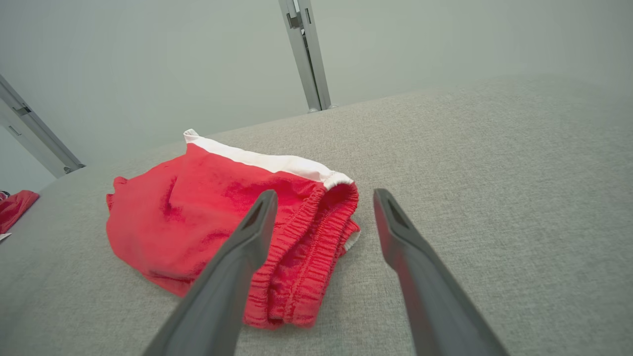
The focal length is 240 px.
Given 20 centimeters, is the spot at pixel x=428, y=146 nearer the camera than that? No
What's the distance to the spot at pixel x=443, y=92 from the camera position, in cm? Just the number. 36.1
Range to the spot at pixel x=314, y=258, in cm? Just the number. 15.8
